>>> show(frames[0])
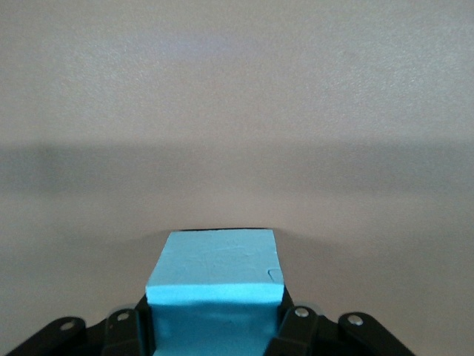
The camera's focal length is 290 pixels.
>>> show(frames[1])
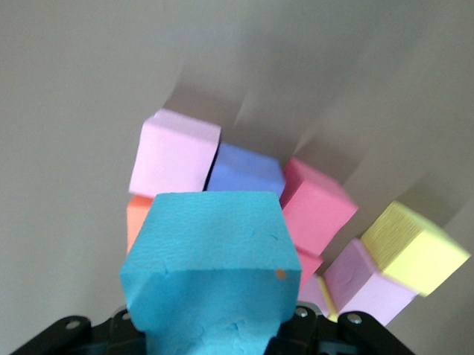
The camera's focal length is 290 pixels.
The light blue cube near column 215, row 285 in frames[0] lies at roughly 12 cm from the camera.
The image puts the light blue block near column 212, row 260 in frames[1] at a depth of 10 cm.
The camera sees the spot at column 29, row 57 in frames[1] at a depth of 25 cm.
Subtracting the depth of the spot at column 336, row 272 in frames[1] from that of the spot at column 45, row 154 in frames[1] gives -5 cm.
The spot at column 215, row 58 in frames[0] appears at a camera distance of 16 cm.
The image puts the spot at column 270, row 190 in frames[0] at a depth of 18 cm.
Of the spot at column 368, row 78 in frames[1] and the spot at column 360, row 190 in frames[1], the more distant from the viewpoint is the spot at column 360, row 190 in frames[1].
